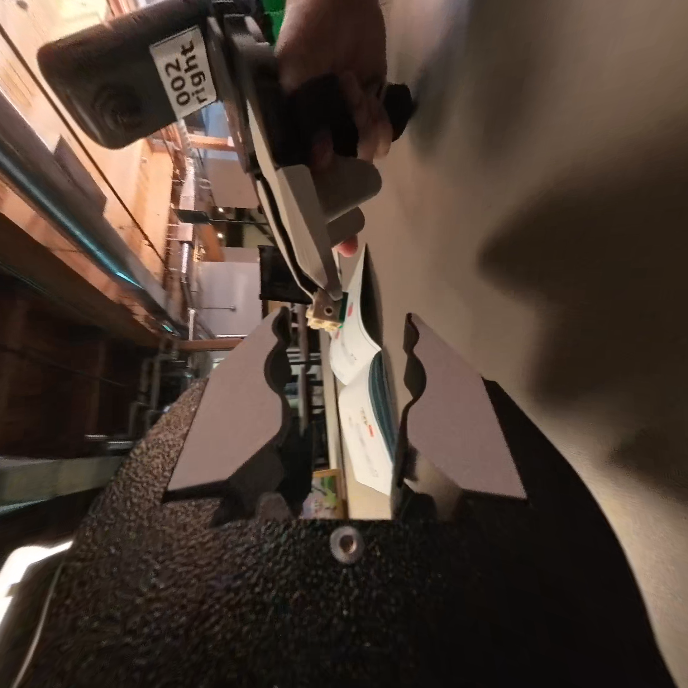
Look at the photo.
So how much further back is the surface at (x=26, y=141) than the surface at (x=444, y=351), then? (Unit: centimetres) 197.4 centimeters
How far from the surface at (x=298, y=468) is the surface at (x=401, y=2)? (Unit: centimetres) 31.1 centimeters
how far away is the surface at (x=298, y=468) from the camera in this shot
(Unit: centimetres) 9.4 centimeters
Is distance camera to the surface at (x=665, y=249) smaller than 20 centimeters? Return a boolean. true
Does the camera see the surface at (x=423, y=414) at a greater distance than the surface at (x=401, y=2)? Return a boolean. false
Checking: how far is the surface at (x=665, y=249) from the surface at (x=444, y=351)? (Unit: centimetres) 6.0 centimeters
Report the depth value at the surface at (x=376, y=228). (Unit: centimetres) 27.5 centimeters
